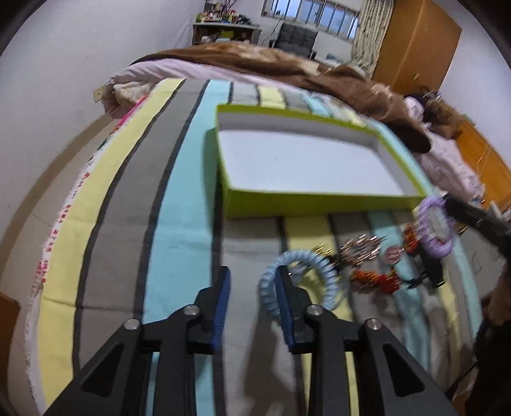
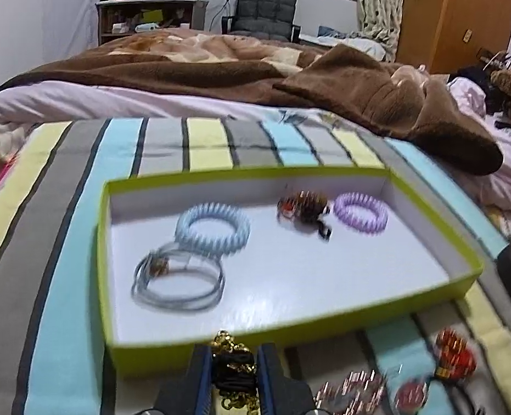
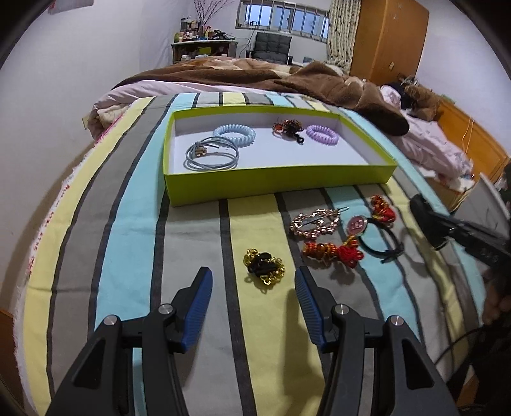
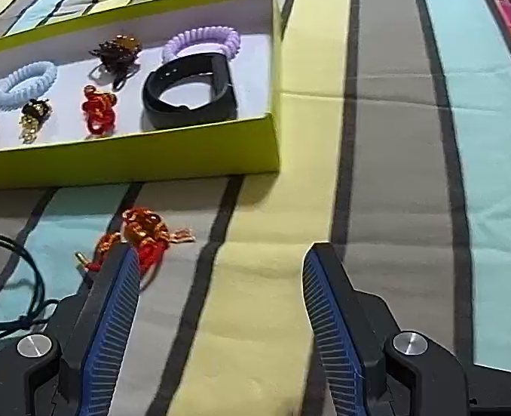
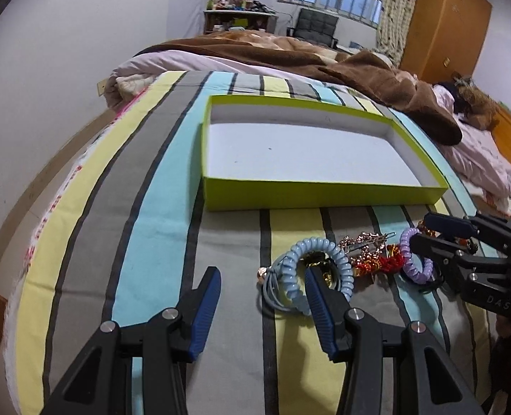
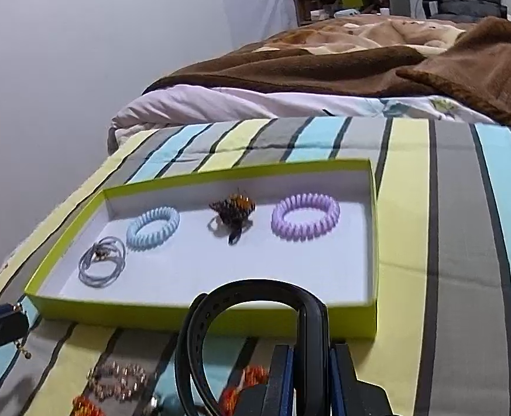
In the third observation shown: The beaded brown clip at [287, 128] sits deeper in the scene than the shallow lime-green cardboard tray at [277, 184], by 7.6 cm.
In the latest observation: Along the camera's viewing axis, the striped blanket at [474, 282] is 19.6 cm out.
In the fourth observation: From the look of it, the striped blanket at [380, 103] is 23.8 cm from the camera.
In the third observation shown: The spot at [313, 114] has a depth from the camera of 28.1 cm.
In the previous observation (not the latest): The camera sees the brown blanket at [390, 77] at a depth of 57.6 cm.
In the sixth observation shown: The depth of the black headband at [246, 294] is 13.6 cm.
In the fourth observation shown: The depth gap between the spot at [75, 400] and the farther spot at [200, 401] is 8.3 cm.
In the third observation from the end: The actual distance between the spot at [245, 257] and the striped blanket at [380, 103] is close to 11.3 cm.
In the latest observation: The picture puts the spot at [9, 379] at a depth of 22.5 cm.
